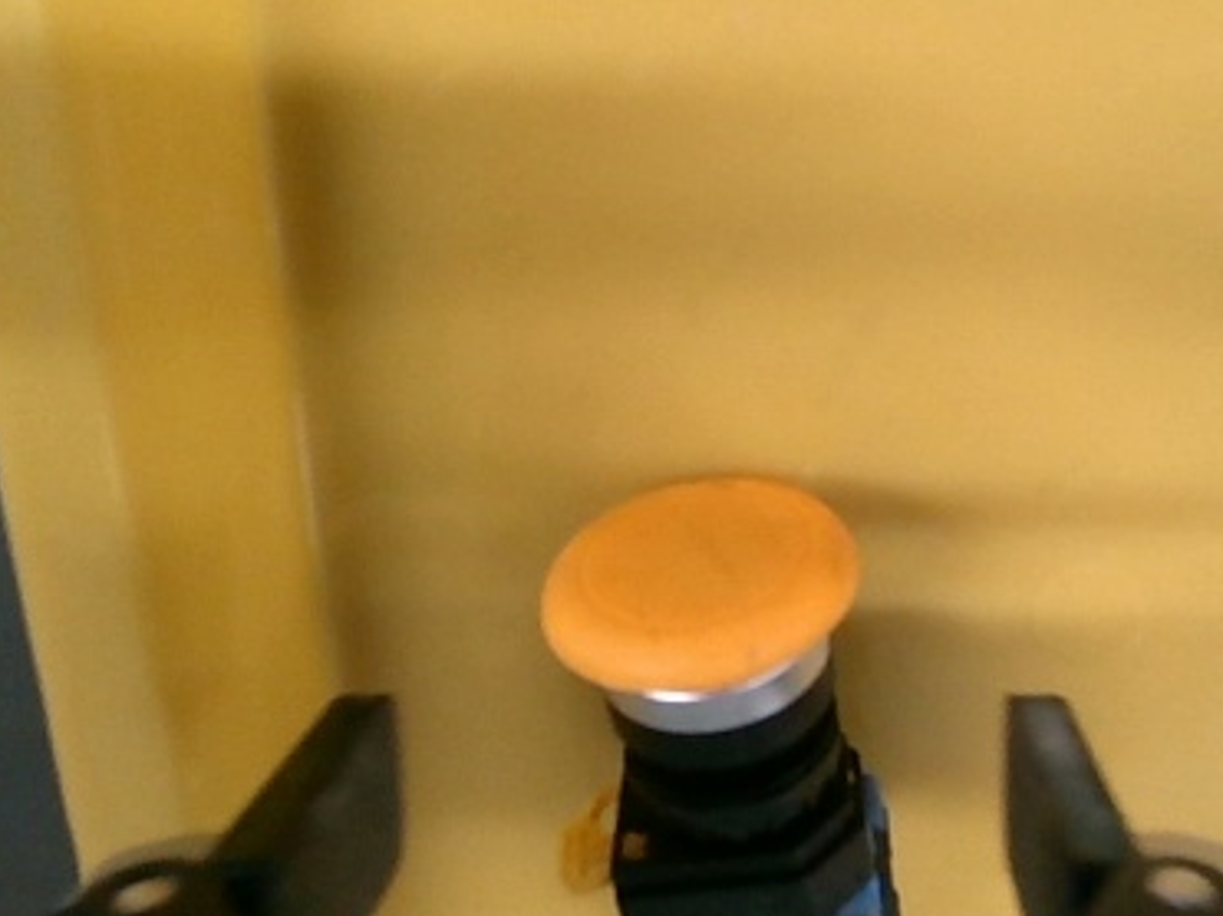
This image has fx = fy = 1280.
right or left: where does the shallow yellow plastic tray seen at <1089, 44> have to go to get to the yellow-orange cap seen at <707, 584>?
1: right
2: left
2
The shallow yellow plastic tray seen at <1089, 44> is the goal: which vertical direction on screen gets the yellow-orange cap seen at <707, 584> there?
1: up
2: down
1
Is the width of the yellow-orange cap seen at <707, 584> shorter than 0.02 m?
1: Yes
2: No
2
